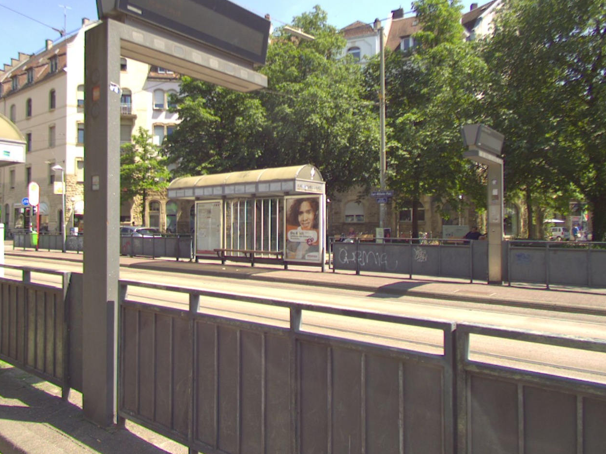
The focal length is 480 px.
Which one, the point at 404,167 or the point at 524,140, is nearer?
the point at 524,140

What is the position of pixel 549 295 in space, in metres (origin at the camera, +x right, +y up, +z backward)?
(4.41, -1.20, -9.47)

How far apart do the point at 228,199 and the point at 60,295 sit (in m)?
7.01

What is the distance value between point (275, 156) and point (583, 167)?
1452 cm

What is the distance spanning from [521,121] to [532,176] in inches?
114

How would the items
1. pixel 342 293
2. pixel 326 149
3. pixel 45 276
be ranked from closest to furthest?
pixel 342 293
pixel 45 276
pixel 326 149

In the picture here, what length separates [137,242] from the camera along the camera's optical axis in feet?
60.9

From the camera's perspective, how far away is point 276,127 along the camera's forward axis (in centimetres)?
2486

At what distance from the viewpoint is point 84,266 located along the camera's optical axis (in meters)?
16.7

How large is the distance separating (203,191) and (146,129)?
32.7m

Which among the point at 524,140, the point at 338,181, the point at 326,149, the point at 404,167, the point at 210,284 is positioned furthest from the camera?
the point at 338,181

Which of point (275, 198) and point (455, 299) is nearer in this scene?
point (455, 299)

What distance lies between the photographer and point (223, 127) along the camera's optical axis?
99.7ft

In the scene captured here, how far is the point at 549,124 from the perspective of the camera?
17.6 metres

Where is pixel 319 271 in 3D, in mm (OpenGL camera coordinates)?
(445, -1242, -14024)

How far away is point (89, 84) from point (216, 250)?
40.4ft

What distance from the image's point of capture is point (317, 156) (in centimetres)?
2304

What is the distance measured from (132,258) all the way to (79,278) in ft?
19.1

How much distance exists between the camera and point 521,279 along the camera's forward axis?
10834mm

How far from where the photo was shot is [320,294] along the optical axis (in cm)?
1058

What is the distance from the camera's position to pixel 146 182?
129 feet

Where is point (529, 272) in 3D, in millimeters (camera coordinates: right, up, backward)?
(4652, -914, -10811)

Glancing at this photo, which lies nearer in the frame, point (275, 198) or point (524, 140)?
point (275, 198)
